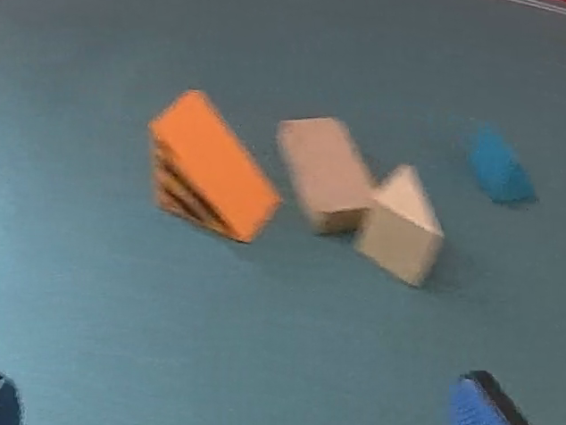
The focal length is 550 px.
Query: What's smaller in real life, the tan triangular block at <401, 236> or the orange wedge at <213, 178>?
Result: The tan triangular block.
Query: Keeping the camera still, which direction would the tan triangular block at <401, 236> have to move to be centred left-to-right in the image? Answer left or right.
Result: Left.
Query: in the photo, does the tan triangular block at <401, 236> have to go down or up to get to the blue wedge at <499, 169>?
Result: Up.
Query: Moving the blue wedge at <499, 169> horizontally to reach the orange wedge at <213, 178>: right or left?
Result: Left.
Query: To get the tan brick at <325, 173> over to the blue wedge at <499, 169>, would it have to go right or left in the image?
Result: Right.
